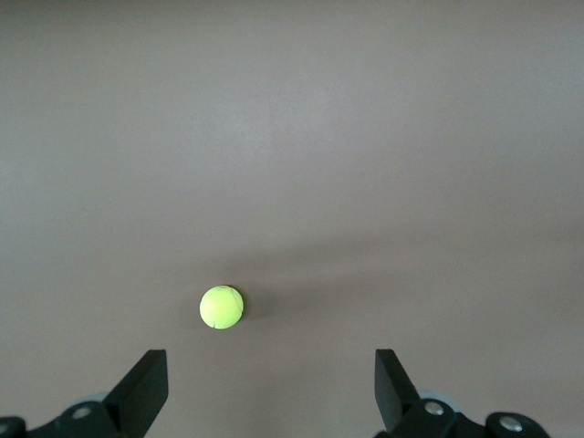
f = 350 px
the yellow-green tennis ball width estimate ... 65 millimetres
